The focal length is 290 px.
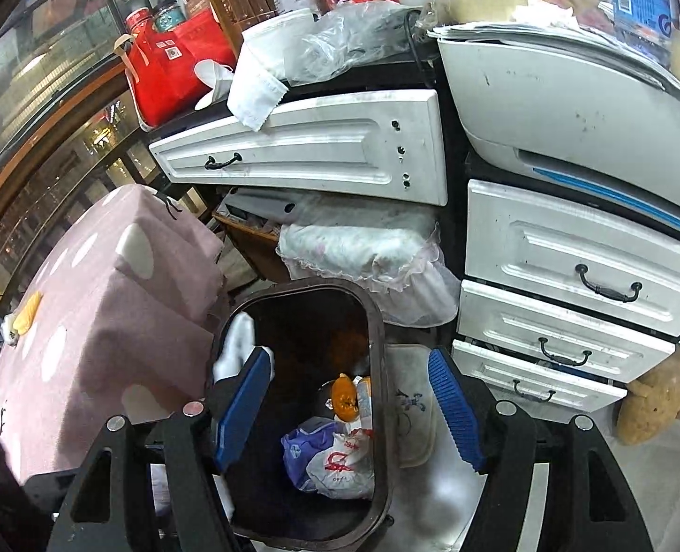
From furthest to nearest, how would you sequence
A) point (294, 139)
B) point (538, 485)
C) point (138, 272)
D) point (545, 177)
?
point (538, 485)
point (294, 139)
point (138, 272)
point (545, 177)

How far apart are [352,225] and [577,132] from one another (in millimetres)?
386

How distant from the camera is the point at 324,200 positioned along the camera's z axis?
60.8 cm

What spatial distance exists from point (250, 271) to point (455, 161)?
38.88 inches

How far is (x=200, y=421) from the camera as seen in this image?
6.7 centimetres

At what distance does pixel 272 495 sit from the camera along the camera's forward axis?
324 millimetres

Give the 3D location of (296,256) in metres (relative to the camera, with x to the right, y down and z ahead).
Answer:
(-0.089, -0.040, 0.583)

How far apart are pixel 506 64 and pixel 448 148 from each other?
0.134 metres

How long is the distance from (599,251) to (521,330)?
8.41 inches

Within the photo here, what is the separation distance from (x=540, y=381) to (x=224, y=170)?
782mm

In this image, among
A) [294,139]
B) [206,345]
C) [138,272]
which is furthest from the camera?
[294,139]

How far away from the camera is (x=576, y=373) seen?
40.1 centimetres

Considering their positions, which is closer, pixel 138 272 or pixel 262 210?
pixel 138 272

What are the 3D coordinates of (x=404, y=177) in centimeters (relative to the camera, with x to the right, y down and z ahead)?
(7.7, -11.8, 32.5)

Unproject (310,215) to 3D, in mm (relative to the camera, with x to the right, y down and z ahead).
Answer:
(-63, -127, 601)

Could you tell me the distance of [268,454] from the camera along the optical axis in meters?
0.364

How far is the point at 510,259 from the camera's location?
0.341 meters

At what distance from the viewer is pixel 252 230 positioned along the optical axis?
2.390ft

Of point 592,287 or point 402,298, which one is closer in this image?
point 592,287

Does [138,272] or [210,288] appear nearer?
[138,272]

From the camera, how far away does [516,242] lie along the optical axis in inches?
12.38

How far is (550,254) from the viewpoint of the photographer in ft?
0.956

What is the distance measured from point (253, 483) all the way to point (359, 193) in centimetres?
42.9
